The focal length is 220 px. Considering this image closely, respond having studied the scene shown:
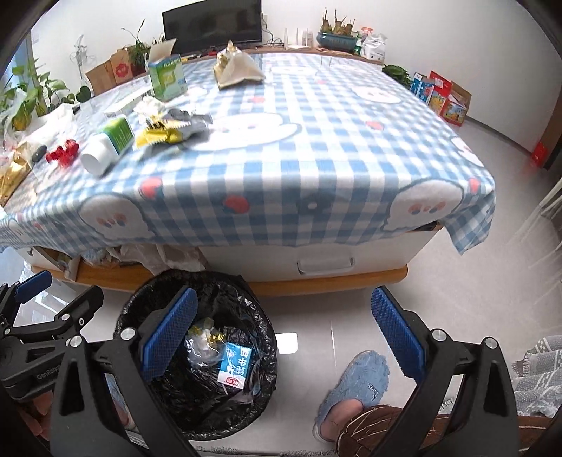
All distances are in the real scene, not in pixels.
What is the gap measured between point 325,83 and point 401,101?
141mm

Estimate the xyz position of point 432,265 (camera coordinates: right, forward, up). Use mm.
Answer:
(507, 620, -127)

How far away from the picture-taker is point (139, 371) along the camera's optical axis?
1.80 inches

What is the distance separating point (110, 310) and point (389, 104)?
2.919 ft

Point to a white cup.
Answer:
(101,150)

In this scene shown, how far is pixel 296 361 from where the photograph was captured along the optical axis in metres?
0.467

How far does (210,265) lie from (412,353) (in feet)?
1.106

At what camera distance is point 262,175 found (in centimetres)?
16.5

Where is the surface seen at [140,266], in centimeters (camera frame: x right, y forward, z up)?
(-34.4, 42.1, -8.9)

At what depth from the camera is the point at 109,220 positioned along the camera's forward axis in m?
0.178

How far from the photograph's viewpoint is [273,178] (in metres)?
0.165

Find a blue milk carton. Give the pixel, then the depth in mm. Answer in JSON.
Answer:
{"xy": [236, 363], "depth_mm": 423}

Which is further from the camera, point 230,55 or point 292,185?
point 230,55

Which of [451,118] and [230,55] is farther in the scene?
[451,118]

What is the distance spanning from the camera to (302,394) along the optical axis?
0.416 m

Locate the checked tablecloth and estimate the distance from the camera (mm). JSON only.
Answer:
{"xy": [316, 147], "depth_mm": 188}

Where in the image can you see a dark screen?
[214,24]

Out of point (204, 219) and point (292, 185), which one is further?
point (204, 219)

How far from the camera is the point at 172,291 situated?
1.097 feet

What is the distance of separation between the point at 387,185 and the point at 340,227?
6.6 cm

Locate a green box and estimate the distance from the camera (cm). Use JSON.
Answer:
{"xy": [166, 78], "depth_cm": 24.4}

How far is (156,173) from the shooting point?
0.547ft

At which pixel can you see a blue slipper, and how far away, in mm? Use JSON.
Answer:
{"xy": [355, 383], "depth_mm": 388}
